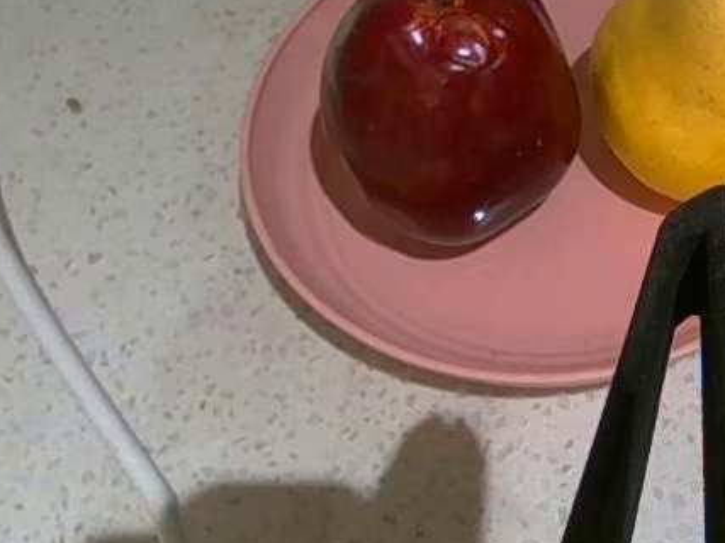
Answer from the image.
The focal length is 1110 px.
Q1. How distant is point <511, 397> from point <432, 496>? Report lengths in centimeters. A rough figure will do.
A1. Around 4cm.

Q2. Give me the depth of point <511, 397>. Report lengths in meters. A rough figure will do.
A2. Around 0.33m.

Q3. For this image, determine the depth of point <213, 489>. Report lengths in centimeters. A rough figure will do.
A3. Around 34cm.

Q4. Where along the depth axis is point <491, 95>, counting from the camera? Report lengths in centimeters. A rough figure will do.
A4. Around 30cm.

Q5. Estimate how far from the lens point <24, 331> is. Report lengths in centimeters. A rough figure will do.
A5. Around 38cm.

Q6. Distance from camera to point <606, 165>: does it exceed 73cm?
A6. No.

